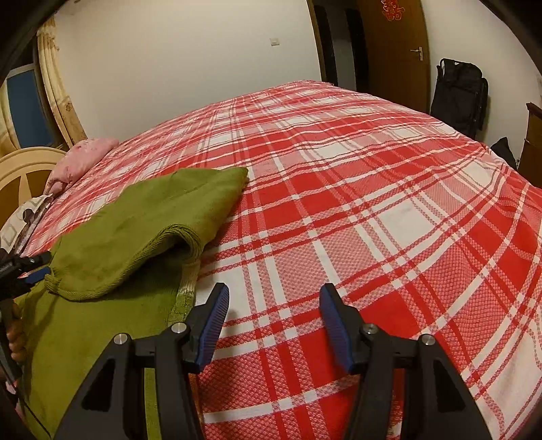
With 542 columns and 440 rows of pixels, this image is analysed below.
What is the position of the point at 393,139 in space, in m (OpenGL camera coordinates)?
(0.190, 0.147, -0.266)

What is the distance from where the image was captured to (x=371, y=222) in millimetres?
155

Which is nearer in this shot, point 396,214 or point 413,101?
point 396,214

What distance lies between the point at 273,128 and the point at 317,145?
0.128 m

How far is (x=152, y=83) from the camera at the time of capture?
1.262m

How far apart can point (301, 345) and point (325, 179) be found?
0.170 m

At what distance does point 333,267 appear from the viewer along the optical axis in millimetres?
135

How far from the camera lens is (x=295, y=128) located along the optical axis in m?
0.355

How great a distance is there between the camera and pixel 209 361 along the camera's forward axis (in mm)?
71

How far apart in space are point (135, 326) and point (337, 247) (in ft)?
0.535

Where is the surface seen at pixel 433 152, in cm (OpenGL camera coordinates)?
(23.3, 11.7, -22.0)

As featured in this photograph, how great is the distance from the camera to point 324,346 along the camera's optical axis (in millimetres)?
99

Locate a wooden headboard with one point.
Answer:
[20,172]

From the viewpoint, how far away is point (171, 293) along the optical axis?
0.136 m

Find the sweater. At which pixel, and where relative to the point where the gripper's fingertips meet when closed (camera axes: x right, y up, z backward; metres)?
[142,223], offset (-0.150, 0.047, -0.075)

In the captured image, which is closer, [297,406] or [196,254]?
[297,406]

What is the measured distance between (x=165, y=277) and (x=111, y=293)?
6.8 cm

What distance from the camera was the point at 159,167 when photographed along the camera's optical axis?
0.357 meters
